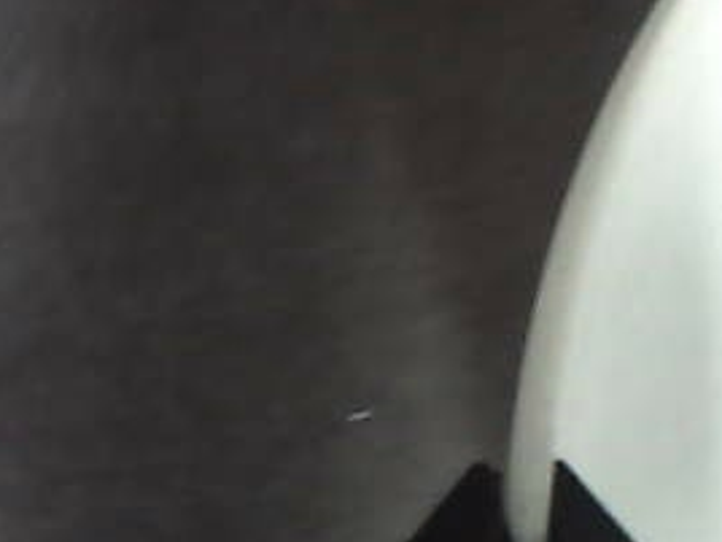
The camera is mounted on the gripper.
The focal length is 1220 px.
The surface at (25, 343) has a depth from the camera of 22.1 cm.
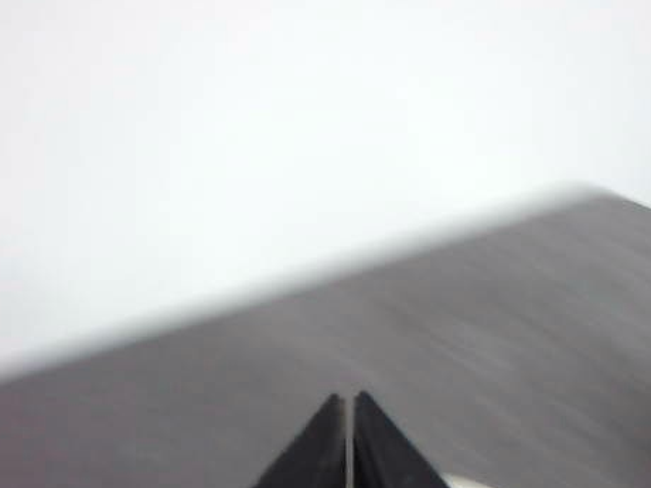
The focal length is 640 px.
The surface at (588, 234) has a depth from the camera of 107.8 cm.
